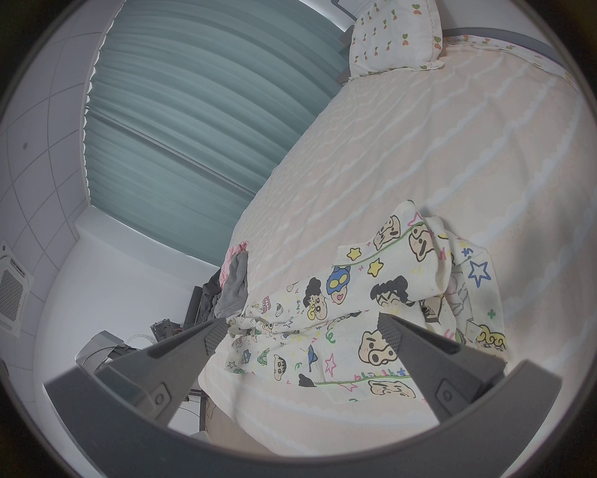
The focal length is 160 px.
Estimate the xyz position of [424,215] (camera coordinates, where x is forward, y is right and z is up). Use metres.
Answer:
(0.175, 0.165, 0.031)

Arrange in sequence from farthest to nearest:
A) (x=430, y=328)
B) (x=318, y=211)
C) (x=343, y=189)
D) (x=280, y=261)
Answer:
(x=280, y=261)
(x=318, y=211)
(x=343, y=189)
(x=430, y=328)

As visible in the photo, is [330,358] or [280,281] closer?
[330,358]

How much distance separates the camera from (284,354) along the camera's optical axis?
258 millimetres

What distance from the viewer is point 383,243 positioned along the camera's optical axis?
188 mm

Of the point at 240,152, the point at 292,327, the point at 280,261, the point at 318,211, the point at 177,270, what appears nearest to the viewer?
the point at 292,327

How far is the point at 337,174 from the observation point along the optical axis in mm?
391

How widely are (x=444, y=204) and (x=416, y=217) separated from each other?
0.061m

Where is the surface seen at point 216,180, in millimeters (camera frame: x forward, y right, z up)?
(1511, -847, 619)

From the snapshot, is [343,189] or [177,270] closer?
[343,189]

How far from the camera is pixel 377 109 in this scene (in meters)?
0.353

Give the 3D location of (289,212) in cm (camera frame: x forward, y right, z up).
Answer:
(53.7, -2.8, 9.0)

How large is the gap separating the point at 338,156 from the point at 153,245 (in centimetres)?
292.4

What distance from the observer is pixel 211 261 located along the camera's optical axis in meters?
2.529

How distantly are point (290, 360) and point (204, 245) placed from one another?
2.433 m

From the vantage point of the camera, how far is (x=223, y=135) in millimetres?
1208

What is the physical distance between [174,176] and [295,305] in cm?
191.1

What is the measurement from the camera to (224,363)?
0.491m

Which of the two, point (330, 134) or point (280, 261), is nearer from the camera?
point (280, 261)

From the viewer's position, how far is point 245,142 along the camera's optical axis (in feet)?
4.205

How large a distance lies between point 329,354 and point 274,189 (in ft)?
2.857

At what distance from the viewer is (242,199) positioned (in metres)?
1.712

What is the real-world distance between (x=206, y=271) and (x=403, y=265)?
289.1cm
